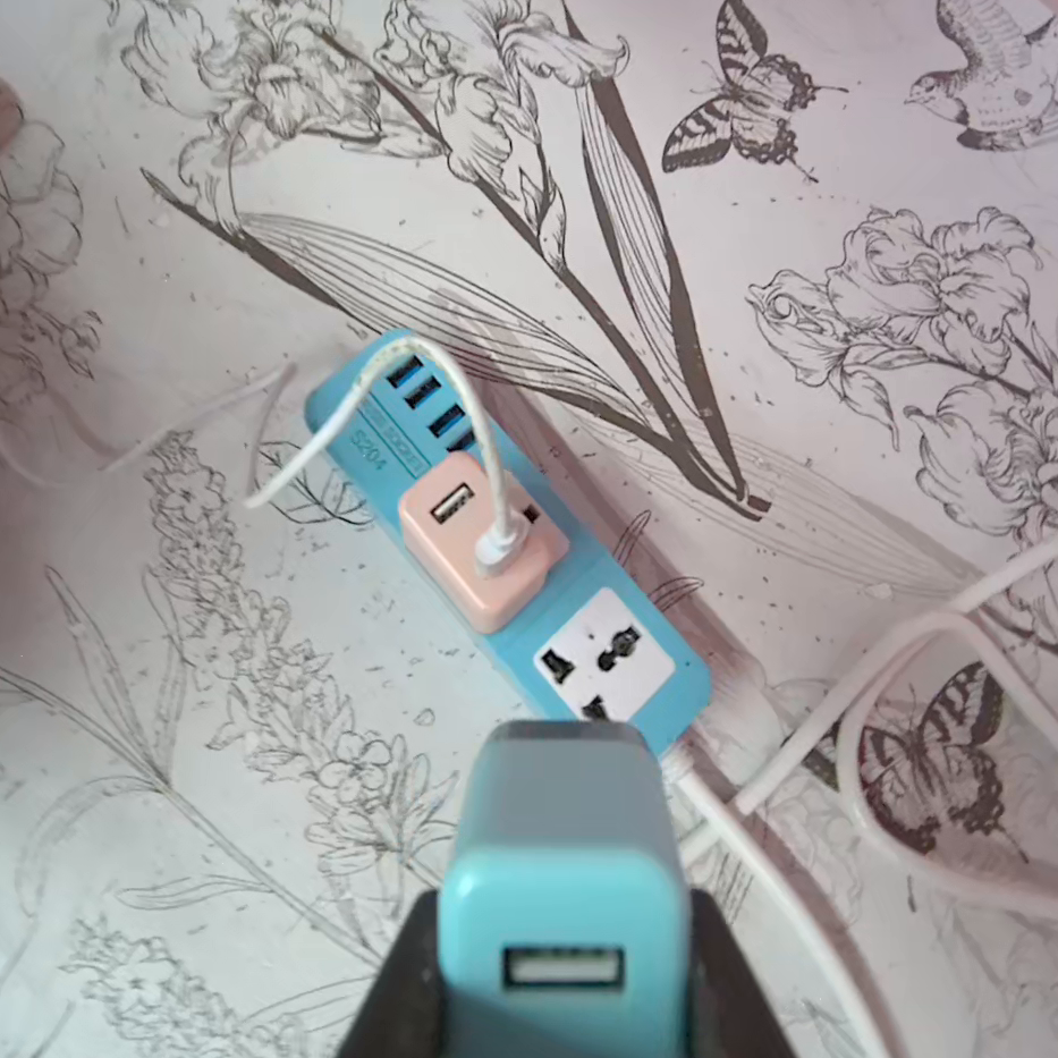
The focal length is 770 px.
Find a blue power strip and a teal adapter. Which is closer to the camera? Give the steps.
Blue power strip: pixel (411, 428), depth ≈ 25.7 cm
Teal adapter: pixel (561, 905), depth ≈ 7.5 cm
Depths: 7.5 < 25.7
Closer: teal adapter
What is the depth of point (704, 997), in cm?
7.2
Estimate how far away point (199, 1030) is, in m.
0.24
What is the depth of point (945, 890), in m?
0.26
